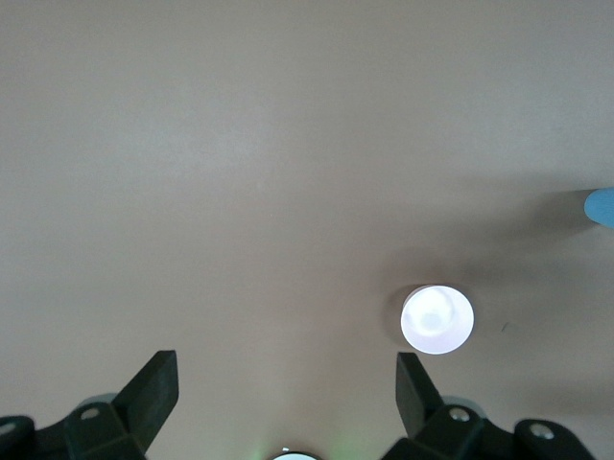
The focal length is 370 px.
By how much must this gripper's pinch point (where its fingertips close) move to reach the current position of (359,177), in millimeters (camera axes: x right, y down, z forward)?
(92, -156, 456)

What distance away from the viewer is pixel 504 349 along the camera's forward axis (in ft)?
2.150

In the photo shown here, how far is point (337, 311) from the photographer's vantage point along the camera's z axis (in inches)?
25.91

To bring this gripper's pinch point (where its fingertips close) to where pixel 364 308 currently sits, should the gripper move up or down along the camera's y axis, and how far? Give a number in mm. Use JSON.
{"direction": "down", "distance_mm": 68}

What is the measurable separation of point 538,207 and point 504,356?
0.269 m

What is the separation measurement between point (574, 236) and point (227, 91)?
0.625 meters

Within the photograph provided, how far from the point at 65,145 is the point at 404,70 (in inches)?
22.95

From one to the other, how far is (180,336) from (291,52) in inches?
20.88

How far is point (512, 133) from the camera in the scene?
0.598 meters

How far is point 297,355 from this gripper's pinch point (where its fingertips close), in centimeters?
53.3

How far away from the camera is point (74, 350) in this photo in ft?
2.276

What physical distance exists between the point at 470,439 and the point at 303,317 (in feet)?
1.897

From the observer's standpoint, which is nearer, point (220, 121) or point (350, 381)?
point (220, 121)

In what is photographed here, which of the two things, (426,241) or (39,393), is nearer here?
(426,241)

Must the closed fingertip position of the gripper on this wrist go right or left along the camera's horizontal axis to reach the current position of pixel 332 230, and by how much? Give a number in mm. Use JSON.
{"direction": "right", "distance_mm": 49}

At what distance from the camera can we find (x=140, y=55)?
605 millimetres

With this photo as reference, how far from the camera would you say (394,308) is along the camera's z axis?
65.3 centimetres

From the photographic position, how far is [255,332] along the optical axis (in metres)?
0.671

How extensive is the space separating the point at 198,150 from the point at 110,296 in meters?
0.312

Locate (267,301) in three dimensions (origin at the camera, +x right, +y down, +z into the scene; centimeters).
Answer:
(-7.6, 12.0, 66.1)

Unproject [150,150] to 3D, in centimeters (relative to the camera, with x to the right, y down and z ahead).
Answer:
(-27.2, -14.2, 62.9)

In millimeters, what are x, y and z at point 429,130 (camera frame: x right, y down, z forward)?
(194, -168, 603)

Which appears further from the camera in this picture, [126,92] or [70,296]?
[70,296]

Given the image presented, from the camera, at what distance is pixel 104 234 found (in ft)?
2.152

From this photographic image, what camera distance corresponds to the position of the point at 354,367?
0.673 meters
